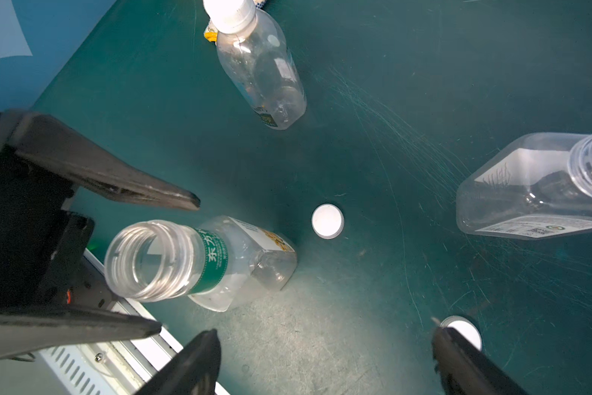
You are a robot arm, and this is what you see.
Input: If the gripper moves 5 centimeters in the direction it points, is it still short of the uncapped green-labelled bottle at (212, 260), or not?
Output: Yes
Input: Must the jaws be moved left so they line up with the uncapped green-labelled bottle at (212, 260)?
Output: Yes
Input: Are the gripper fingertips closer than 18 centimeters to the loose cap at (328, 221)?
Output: No
